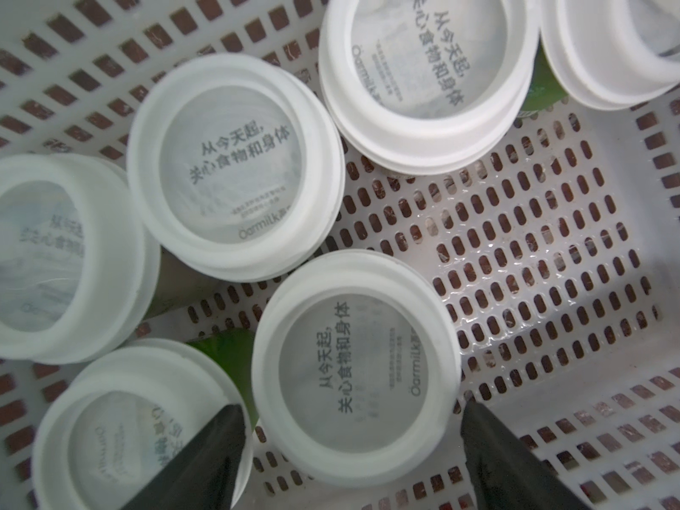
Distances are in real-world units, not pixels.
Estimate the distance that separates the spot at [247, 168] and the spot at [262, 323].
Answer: about 0.050 m
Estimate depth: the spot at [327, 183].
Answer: about 0.096 m
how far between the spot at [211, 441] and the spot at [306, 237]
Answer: about 0.060 m
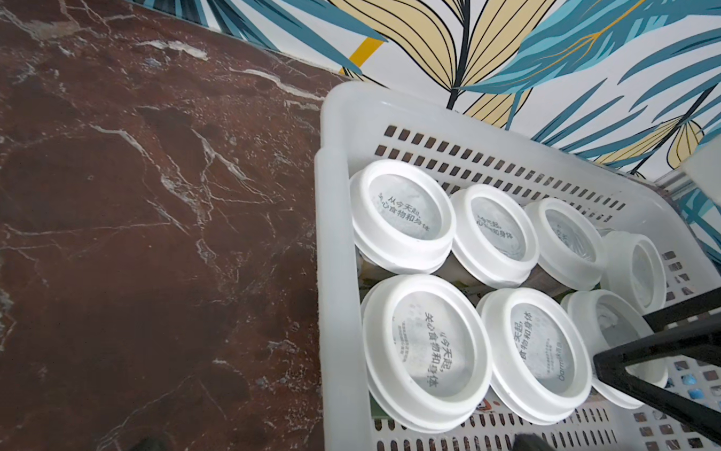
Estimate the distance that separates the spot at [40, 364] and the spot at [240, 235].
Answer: about 0.126 m
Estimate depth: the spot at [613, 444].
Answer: about 0.305 m
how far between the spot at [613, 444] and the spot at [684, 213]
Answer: about 0.622 m
